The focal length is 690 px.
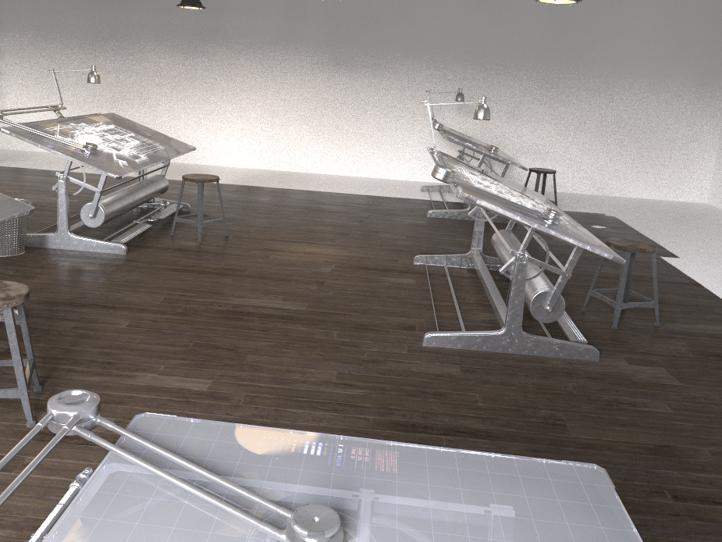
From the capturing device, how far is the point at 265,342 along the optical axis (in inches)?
150

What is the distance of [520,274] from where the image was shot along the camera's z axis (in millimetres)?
3795

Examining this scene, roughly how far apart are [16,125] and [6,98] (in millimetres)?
5850

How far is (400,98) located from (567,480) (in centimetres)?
889

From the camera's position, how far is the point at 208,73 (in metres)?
9.74

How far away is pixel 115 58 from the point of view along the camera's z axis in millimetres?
9736

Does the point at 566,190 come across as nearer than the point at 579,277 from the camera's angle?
No

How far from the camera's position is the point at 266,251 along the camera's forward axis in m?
5.65

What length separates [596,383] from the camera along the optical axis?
3.62 metres

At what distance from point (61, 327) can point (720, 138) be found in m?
9.13

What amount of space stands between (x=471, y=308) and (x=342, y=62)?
6.00 metres

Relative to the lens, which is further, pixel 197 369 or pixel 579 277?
pixel 579 277

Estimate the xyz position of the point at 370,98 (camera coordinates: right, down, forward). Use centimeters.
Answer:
(13, -246, 974)

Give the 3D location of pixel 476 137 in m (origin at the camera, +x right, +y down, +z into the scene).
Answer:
(1.65, -1.91, 9.83)

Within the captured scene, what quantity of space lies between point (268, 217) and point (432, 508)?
19.3 ft

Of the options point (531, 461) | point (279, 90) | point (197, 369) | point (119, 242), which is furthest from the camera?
point (279, 90)

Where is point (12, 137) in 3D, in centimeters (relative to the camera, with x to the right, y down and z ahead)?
(-520, -198, 1012)

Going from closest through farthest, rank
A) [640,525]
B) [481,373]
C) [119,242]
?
[640,525] → [481,373] → [119,242]

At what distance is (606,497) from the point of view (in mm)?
1263

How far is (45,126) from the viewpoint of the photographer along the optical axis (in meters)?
5.38

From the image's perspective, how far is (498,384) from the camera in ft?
11.5

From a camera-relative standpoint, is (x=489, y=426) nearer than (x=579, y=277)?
Yes

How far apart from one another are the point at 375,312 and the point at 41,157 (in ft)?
23.8
